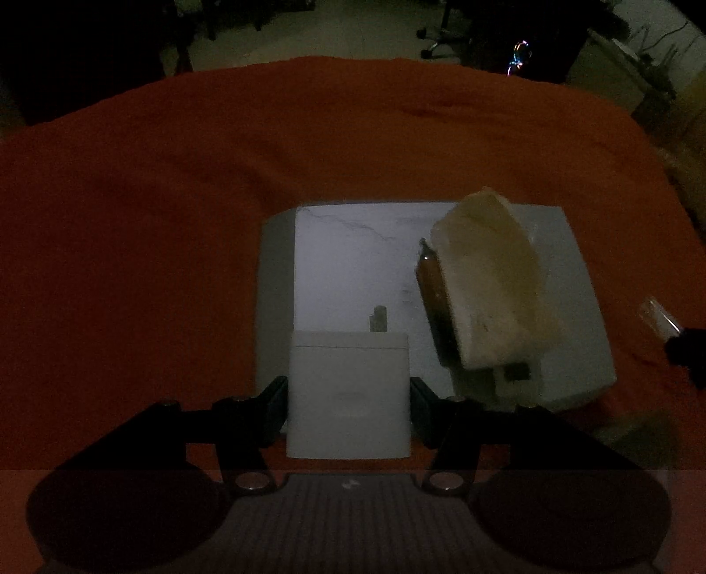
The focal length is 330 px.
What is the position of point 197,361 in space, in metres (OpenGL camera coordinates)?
(-0.153, -0.055, -0.290)

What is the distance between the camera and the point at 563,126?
489mm

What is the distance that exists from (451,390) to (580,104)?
76.7cm

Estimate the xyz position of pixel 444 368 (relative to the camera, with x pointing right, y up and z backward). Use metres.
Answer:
(0.080, -0.056, -0.282)

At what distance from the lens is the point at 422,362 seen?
28.1cm

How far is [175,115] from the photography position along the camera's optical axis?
0.417 meters

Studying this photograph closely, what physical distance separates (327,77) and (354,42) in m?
1.466

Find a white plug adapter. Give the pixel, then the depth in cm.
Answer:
[349,411], 12.5 cm

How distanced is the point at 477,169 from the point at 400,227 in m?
0.180

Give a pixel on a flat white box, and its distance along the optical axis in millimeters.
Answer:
(336, 265), 320 millimeters

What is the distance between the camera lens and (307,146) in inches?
15.88

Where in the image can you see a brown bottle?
[433, 292]

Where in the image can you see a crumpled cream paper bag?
(486, 274)

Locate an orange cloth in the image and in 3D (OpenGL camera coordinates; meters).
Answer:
(177, 221), at (-0.215, 0.101, -0.346)

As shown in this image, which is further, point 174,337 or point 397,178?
point 397,178

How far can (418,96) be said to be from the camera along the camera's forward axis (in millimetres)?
469

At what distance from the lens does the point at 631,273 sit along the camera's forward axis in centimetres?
36.9

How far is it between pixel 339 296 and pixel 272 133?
0.277 meters

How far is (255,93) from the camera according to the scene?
444mm

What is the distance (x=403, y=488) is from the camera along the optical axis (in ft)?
0.197

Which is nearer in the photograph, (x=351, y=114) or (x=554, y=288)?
(x=554, y=288)
